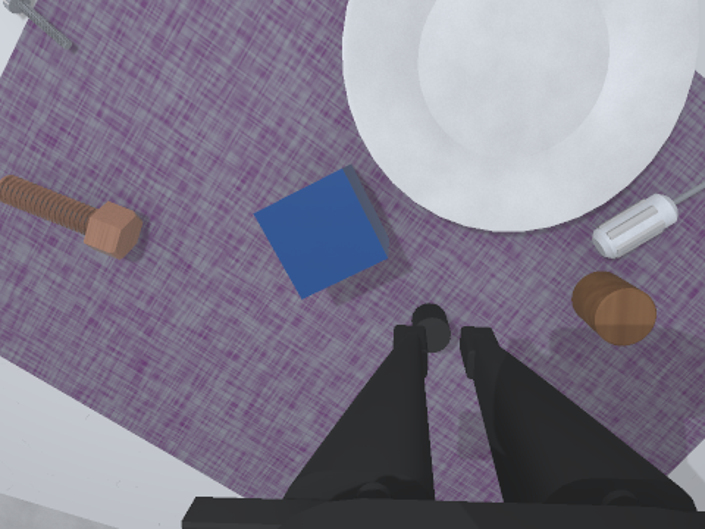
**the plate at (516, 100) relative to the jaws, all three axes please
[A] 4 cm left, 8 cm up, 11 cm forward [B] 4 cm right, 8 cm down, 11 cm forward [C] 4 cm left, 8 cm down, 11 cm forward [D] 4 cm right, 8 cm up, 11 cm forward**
D

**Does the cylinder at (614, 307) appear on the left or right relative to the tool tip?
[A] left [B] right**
B

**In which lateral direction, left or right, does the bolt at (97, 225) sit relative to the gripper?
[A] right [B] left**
B

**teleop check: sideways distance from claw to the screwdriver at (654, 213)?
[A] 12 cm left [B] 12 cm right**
B

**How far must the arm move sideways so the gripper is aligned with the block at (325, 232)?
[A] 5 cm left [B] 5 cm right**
A

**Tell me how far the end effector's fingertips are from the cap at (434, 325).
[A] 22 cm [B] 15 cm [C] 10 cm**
C

